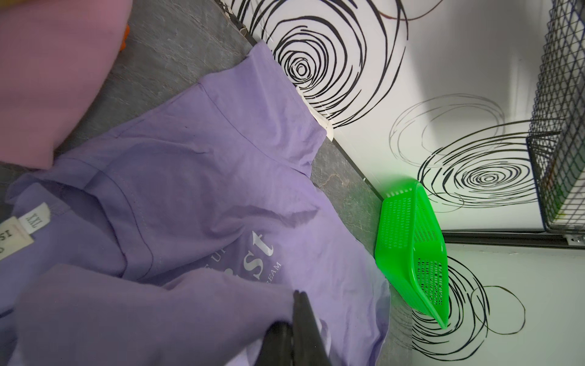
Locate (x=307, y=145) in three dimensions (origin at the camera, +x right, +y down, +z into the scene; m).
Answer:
(0.029, -0.065, 0.358)

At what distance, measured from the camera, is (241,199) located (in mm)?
260

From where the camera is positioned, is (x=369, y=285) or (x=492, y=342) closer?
(x=369, y=285)

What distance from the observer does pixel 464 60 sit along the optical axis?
302mm

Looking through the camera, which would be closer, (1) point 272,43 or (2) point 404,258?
(1) point 272,43

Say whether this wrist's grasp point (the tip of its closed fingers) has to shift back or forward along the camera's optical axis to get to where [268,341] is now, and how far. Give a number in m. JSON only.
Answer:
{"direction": "back", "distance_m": 0.030}

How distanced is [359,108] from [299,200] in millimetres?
220

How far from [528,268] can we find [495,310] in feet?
0.494

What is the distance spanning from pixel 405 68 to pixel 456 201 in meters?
0.451

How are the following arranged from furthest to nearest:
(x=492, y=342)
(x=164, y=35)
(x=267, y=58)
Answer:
(x=492, y=342) > (x=267, y=58) > (x=164, y=35)

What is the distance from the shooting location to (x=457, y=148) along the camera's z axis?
43.9 centimetres

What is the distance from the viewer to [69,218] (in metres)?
0.150

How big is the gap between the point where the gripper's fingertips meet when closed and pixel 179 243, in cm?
15.4

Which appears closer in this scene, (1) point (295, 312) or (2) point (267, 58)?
(1) point (295, 312)

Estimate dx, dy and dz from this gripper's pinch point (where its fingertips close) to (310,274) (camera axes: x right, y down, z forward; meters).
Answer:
(0.032, 0.087, 0.241)

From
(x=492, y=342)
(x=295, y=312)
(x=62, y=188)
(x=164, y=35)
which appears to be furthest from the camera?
(x=492, y=342)

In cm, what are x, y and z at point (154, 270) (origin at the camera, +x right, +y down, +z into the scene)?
(-12.4, 7.2, 18.7)

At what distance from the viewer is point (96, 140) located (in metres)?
0.164

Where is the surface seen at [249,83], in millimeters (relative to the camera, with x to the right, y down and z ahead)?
(-58, -133, 286)

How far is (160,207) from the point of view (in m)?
0.195

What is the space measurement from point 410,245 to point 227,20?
1.664 ft

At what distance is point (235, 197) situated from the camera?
0.832 feet

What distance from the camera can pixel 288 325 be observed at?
7.2 centimetres

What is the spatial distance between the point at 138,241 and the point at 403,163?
0.543m

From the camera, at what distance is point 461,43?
28.6 cm

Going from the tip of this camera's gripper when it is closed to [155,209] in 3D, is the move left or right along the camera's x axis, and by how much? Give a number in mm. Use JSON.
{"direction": "left", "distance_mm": 127}

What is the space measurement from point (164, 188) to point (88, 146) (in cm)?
6.2
